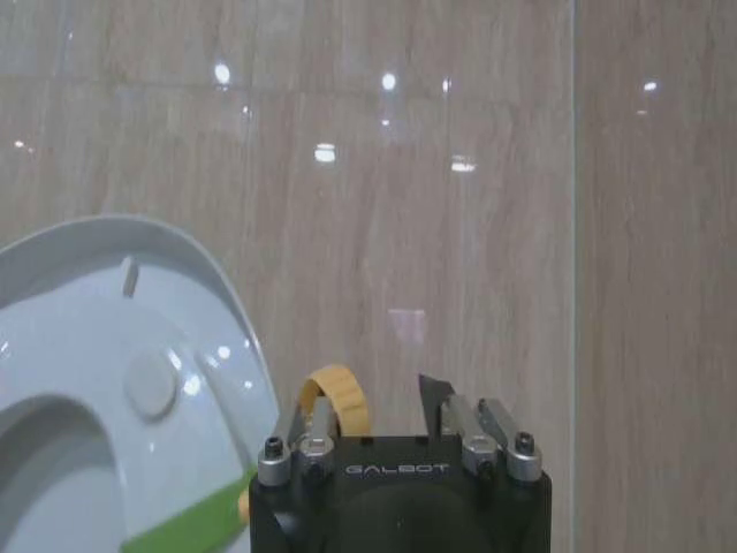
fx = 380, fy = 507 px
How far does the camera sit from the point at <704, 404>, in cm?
31.4 cm
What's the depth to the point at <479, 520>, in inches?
4.4 in
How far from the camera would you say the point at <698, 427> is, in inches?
12.5 in
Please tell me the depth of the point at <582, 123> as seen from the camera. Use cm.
51.5 cm
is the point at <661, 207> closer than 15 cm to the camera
no
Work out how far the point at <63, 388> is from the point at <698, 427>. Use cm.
48.5 cm
